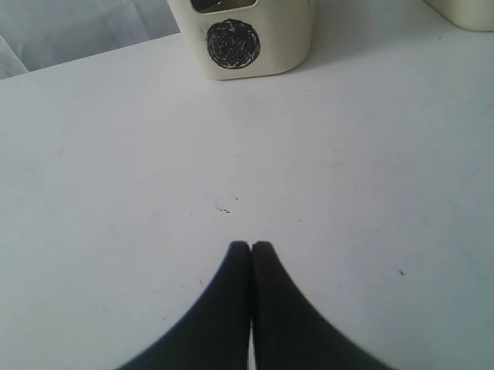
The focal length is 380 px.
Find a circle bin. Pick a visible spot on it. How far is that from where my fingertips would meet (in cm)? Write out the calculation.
Where the fingertips would meet: at (250, 269), depth ≈ 12.0 cm
Circle bin: at (247, 39), depth ≈ 45.0 cm
Ahead = object depth - fingertip depth = 45.0 - 12.0 = 33.0 cm
Right of the fingertips ≈ 0.0 cm
Down from the fingertips ≈ -18.3 cm
Straight-line distance = √(ahead² + right² + down²) = √(33.0² + 0.0² + (-18.3)²) = 37.7 cm
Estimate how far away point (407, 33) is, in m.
0.486
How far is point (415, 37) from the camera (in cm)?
47.3
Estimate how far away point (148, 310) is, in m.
0.270
